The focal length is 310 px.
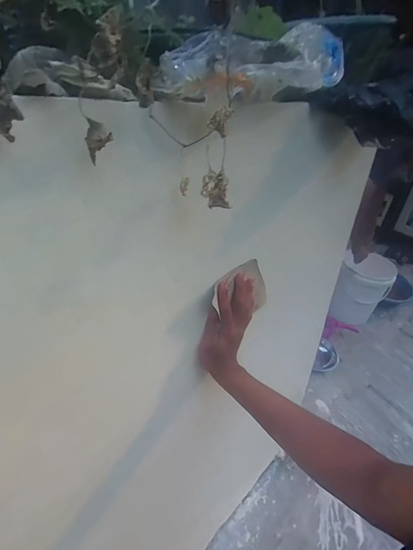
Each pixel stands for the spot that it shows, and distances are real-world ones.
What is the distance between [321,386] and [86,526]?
1301 mm

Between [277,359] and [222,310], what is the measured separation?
631 millimetres

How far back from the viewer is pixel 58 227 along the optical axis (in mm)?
283

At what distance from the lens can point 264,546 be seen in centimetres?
109.0

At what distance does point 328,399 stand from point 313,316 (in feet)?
2.411

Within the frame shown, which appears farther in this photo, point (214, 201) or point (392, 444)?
point (392, 444)

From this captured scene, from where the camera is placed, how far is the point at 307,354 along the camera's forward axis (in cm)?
99.9

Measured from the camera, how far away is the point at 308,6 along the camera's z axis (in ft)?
2.036

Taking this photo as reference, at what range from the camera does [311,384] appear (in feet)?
4.865

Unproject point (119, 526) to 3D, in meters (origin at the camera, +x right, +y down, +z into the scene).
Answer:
(-0.131, 0.379, 0.463)

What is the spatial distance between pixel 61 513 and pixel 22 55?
1.733 feet

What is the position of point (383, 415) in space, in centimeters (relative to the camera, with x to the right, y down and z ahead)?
(84.3, 66.9, 145.9)

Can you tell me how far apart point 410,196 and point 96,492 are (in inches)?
98.78

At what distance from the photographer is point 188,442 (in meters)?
0.525

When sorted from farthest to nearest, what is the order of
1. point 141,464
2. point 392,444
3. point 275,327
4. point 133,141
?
1. point 392,444
2. point 275,327
3. point 141,464
4. point 133,141

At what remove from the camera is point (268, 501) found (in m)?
1.162

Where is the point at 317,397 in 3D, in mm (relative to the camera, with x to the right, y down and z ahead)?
(522, 573, 1439)

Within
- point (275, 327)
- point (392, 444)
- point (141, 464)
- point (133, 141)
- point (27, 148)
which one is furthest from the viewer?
point (392, 444)

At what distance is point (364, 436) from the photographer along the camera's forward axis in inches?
54.04

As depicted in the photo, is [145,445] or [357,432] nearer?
[145,445]

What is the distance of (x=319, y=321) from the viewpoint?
953 millimetres

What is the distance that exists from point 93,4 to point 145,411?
49.7 centimetres
